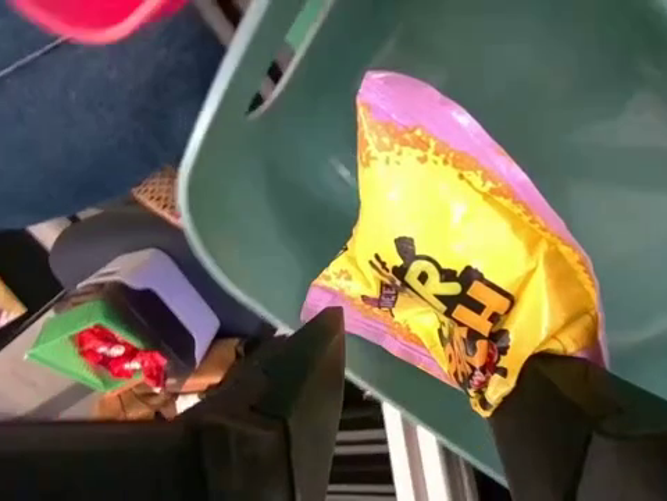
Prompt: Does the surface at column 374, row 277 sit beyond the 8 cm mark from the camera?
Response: yes

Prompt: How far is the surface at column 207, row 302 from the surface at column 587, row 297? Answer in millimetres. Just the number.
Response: 739

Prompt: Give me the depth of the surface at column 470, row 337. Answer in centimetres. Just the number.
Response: 8.9

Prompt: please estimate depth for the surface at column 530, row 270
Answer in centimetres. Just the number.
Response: 8.0

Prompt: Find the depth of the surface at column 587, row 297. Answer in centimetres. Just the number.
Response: 7.9

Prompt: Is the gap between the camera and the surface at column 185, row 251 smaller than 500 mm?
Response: no

